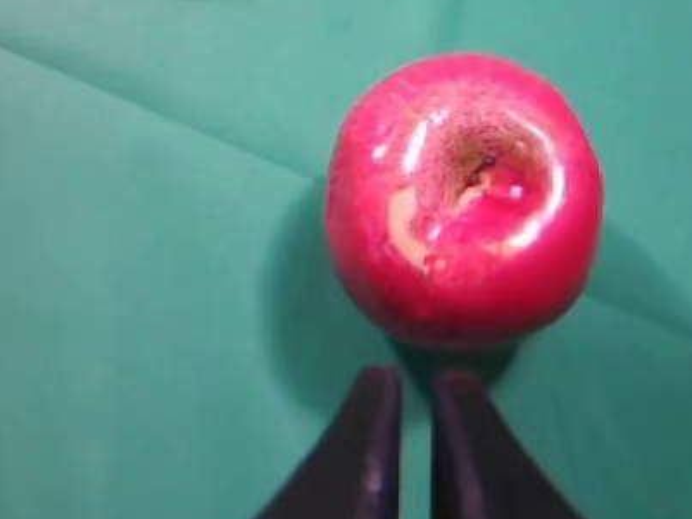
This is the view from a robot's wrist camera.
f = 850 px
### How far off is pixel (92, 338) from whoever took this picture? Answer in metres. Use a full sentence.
In camera coordinates, pixel (92, 338) has a depth of 0.268m.

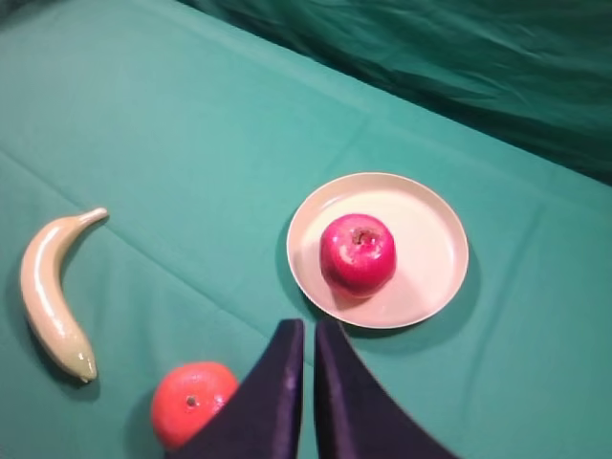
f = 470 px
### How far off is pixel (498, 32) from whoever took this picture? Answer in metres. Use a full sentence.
In camera coordinates, pixel (498, 32) has a depth of 0.530m.

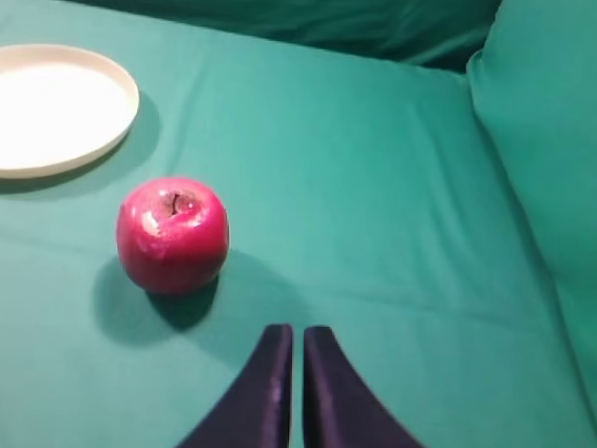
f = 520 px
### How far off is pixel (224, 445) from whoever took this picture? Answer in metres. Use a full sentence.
In camera coordinates, pixel (224, 445) has a depth of 0.073m.

